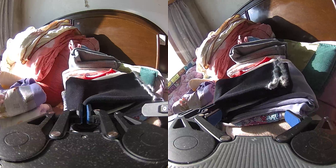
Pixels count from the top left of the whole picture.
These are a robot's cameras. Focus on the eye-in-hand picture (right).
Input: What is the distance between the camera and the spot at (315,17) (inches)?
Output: 13.9 in
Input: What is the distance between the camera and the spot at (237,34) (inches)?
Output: 22.3 in
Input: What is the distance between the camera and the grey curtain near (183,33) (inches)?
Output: 48.8 in
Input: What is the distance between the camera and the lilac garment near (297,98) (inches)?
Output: 6.2 in
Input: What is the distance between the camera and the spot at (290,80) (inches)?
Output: 7.1 in
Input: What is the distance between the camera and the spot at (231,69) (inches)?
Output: 15.6 in
